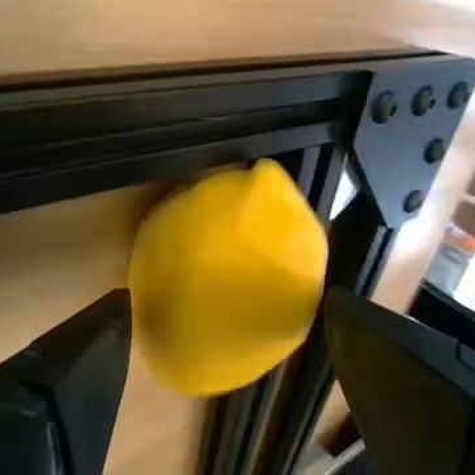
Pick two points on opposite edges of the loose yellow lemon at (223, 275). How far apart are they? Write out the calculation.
Physical size ~ 5.4 cm
Edges: (172, 193), (279, 365)
Size in the image = sqrt((279 - 172)**2 + (365 - 193)**2) = 203 px
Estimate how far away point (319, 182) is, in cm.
13.6
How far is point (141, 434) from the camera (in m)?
0.209
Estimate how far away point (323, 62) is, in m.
0.125
